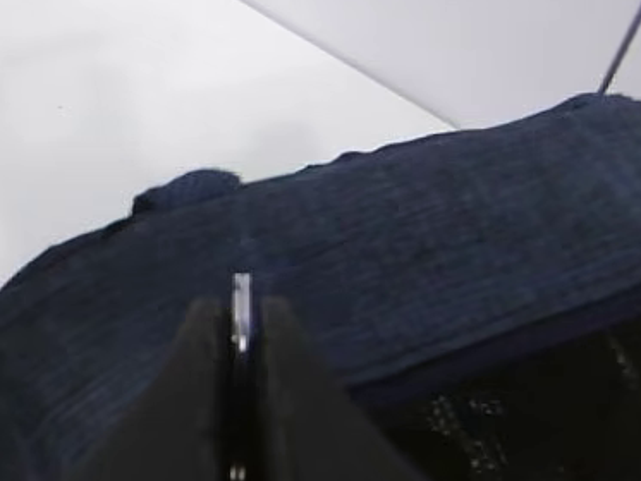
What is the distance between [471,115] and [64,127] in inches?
9.52

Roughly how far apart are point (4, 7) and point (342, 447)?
0.539 metres

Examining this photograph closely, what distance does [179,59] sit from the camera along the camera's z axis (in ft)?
1.743

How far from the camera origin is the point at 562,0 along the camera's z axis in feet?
1.409

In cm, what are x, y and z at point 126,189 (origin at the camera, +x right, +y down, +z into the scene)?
(-10.6, -2.7, 45.1)

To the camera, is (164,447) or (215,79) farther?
(215,79)

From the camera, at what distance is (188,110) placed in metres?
0.500

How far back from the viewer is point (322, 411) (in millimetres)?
90

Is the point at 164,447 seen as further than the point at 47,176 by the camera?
No

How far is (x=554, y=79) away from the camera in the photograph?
460 millimetres

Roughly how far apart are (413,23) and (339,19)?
58mm

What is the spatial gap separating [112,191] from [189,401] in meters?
0.374

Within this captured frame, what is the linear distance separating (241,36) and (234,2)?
40 millimetres

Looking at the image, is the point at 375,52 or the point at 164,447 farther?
the point at 375,52

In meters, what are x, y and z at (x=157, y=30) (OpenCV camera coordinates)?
(-0.109, -0.141, 0.550)

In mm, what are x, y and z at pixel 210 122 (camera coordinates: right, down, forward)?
(-65, -70, 495)

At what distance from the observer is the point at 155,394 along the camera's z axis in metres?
0.092

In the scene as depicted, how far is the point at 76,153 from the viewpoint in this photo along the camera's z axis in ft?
1.521

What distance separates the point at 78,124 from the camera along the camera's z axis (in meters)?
0.480

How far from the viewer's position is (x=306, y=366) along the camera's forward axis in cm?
9.9

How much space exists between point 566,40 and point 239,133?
185 millimetres
